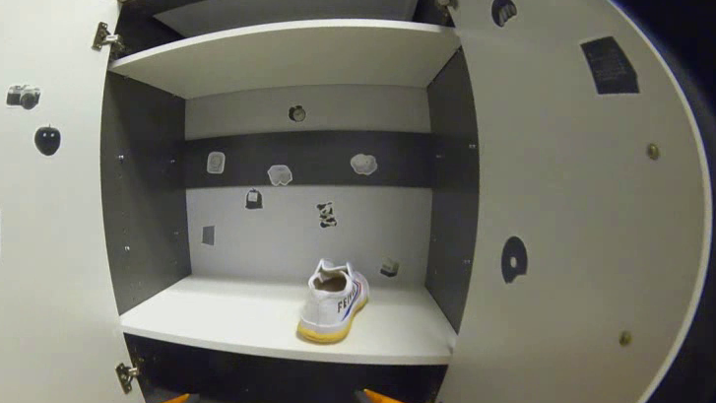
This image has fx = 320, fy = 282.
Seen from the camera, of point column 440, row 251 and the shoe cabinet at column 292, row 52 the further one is point column 440, row 251.
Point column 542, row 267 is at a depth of 0.20 m.
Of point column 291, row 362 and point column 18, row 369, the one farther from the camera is point column 291, row 362.
